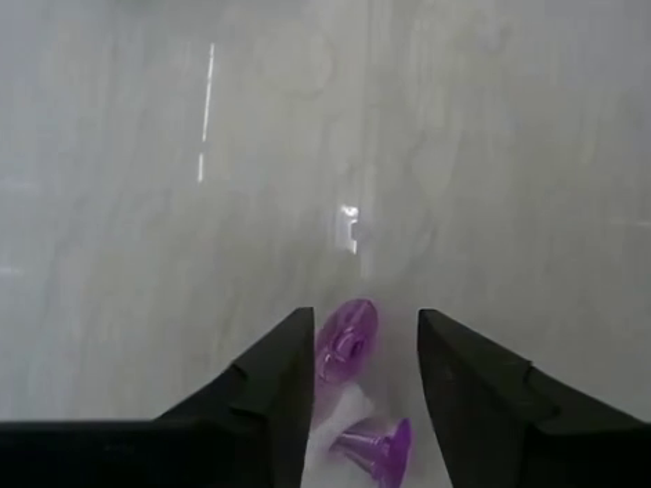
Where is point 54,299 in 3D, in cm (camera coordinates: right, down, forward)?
(-7.3, 1.5, 11.9)

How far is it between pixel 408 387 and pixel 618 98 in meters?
0.108

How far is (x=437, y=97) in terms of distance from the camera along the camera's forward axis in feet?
0.433

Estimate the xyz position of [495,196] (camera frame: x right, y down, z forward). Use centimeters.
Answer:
(5.0, -1.4, 13.0)

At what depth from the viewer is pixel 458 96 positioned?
0.133 meters

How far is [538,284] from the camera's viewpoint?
12.9cm

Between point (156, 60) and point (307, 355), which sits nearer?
point (307, 355)

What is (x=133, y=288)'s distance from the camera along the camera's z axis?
0.397 ft

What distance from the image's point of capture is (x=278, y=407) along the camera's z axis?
63 millimetres

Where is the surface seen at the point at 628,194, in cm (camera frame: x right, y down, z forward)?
(9.1, -1.5, 13.3)

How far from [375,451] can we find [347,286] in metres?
0.045

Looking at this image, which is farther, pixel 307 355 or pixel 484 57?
pixel 484 57

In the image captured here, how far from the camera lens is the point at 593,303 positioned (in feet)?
0.425

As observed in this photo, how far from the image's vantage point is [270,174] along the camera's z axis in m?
0.126

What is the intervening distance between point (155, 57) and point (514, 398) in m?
0.124

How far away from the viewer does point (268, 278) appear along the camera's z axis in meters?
0.124

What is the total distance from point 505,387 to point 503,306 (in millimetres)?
65

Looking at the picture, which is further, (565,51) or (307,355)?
(565,51)

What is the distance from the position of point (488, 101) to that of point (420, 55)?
24 millimetres

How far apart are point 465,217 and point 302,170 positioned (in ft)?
0.160

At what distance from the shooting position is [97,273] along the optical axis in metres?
0.121
